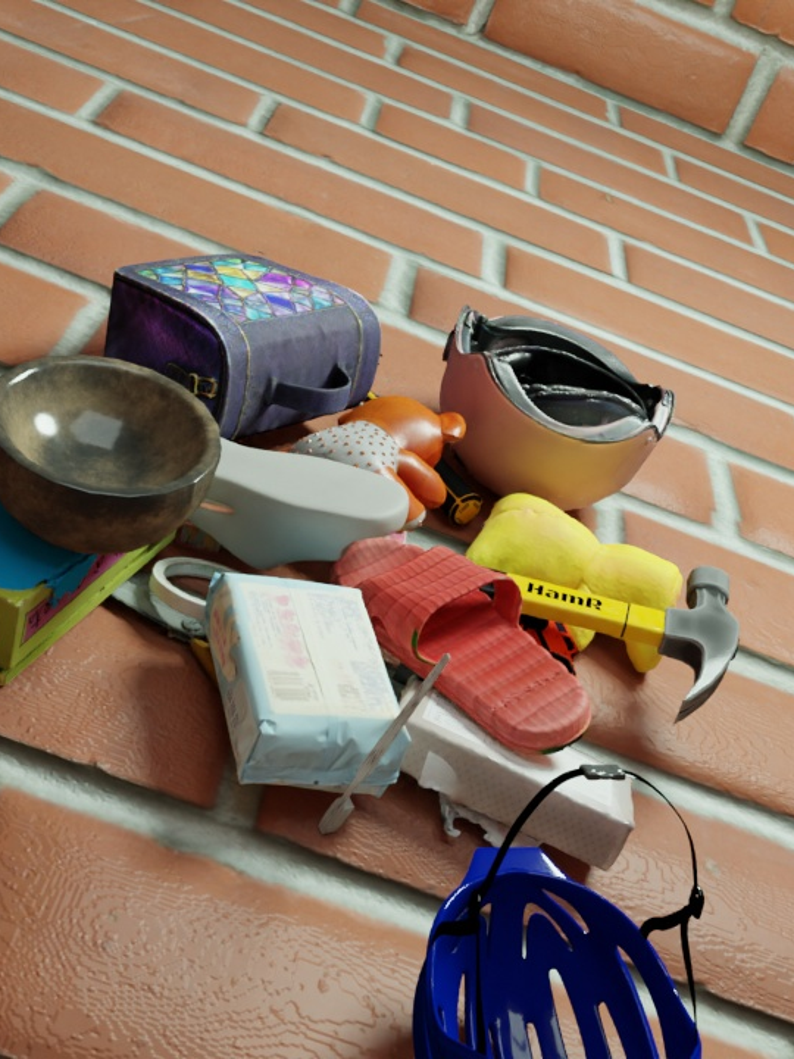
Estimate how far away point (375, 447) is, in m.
1.145
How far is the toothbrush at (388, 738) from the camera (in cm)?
84.9
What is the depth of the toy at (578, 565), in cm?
119.0
